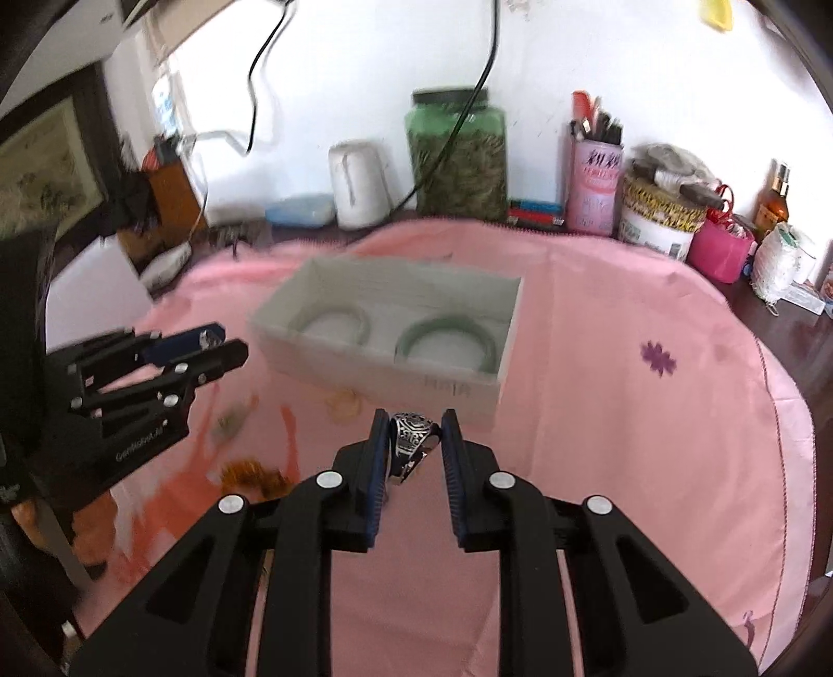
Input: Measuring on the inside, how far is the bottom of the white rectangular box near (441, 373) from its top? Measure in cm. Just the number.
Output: 4.4
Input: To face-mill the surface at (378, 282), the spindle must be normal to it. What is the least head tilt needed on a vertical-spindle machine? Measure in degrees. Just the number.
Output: 85
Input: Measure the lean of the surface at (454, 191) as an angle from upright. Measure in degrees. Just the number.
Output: 2
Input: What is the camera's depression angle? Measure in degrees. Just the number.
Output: 46
